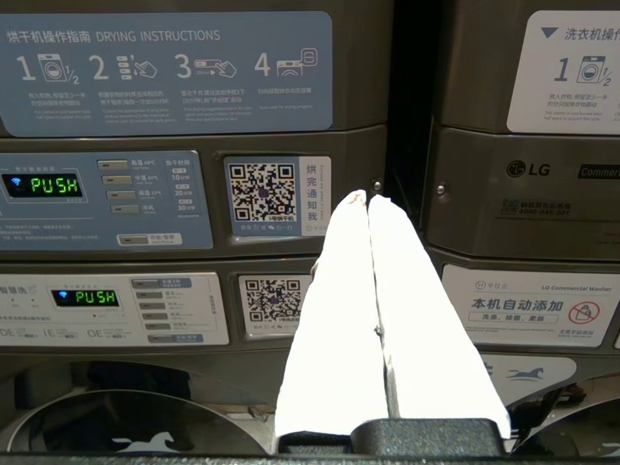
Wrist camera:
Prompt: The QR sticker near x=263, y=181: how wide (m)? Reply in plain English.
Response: For the QR sticker near x=263, y=181, the width is 0.063 m.

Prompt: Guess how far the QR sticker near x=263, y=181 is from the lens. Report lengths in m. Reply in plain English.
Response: The QR sticker near x=263, y=181 is at a depth of 0.408 m.

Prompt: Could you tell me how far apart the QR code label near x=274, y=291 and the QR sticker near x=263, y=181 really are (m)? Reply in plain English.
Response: The vector from the QR code label near x=274, y=291 to the QR sticker near x=263, y=181 has a length of 0.134 m.

